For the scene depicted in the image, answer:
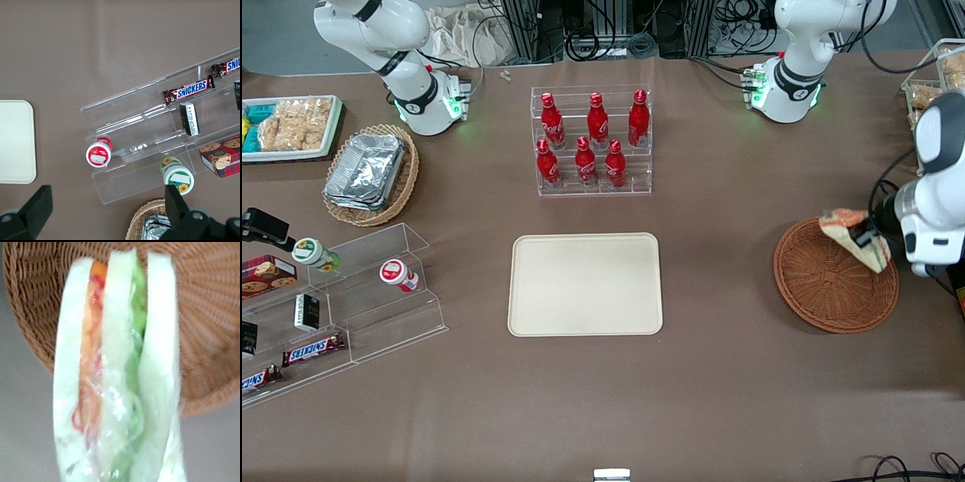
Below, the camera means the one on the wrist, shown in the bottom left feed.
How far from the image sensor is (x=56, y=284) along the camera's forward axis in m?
0.421

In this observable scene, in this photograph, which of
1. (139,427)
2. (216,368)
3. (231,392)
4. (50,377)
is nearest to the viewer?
(139,427)

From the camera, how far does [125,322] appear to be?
134 millimetres

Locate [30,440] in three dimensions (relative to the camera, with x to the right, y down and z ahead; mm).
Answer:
(-121, 108, 524)

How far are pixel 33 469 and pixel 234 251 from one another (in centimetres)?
39.6

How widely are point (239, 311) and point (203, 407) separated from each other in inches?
4.26

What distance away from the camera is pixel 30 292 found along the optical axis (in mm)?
403

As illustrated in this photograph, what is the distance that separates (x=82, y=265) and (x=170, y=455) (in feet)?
0.271

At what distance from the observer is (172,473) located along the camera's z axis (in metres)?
0.136

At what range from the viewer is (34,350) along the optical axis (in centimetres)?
41.1

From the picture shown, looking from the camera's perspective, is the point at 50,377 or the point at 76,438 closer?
the point at 76,438

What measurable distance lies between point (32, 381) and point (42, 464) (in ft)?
0.416

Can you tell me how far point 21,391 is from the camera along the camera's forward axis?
50.0 cm

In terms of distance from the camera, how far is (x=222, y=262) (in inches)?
14.34

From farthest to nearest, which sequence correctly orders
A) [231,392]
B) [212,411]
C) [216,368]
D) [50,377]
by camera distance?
[50,377]
[212,411]
[216,368]
[231,392]

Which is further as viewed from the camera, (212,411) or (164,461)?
(212,411)

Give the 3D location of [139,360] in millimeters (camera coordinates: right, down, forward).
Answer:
(7, -1, 132)

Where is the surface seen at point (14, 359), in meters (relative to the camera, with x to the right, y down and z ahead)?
(-0.131, -0.004, 0.485)

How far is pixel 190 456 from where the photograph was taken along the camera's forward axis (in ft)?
1.539

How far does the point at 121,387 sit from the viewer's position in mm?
126

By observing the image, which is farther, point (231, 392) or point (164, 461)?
point (231, 392)

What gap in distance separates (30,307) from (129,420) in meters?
0.306

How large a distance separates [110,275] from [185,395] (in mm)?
269
